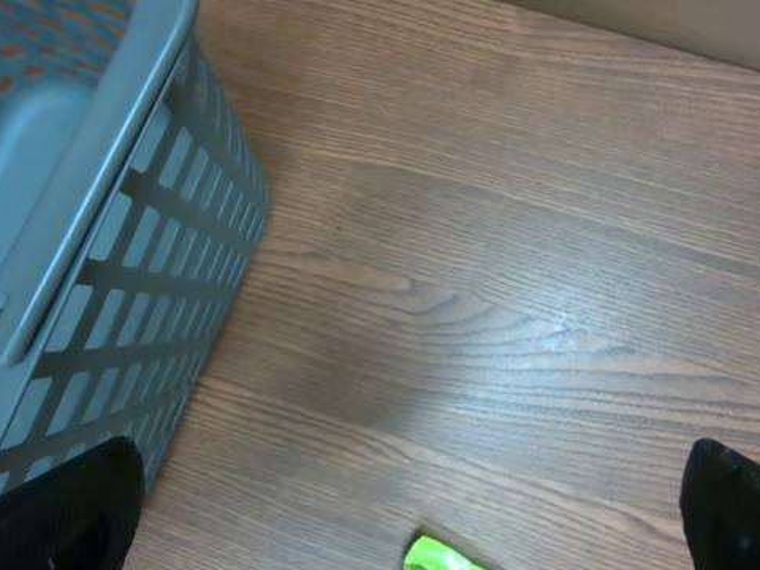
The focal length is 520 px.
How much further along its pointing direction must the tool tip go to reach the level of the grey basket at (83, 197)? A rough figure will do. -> around 0.08 metres
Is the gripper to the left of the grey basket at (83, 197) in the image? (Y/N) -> N
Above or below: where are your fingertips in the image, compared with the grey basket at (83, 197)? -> below
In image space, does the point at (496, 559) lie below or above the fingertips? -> below
